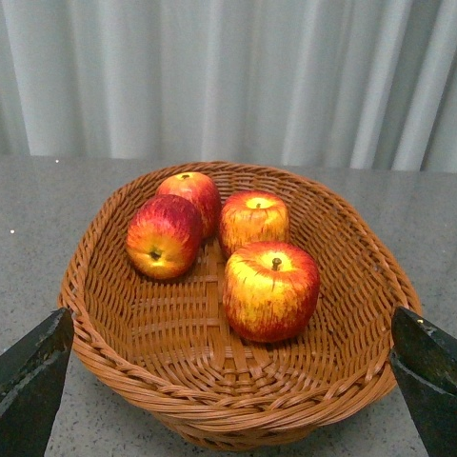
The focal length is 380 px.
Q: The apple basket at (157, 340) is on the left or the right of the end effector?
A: Left
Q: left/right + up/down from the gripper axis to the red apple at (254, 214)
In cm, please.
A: Right: 4.6 centimetres / down: 8.2 centimetres
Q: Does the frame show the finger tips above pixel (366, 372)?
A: Yes
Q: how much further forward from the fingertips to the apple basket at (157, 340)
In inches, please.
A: 5.0 inches
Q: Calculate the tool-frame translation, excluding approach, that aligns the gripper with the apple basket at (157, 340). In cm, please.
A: Left: 3.4 centimetres / down: 13.9 centimetres
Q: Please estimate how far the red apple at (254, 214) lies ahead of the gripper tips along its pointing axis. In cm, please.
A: 21.9 centimetres
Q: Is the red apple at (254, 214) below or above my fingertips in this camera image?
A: Above
